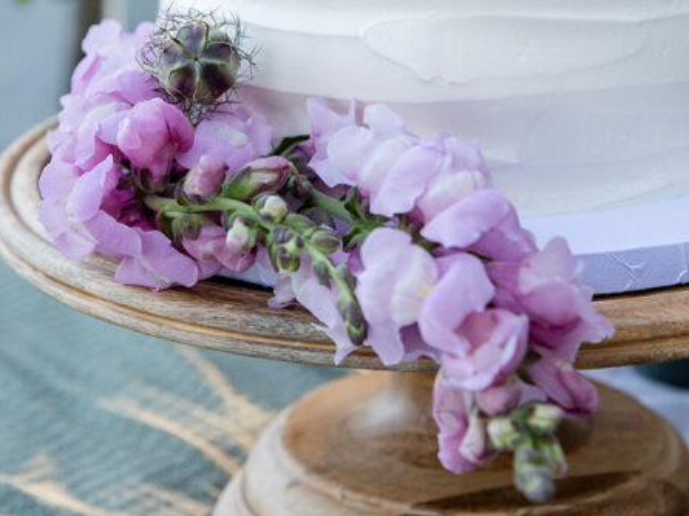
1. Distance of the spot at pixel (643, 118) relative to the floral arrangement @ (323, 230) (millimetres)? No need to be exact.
151mm
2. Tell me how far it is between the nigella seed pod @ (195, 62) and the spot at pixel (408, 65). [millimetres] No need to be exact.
77mm
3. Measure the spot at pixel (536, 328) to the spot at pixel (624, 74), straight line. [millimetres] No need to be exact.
138mm
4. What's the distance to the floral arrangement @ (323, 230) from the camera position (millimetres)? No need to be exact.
695mm
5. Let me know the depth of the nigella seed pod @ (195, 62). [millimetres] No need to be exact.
743mm
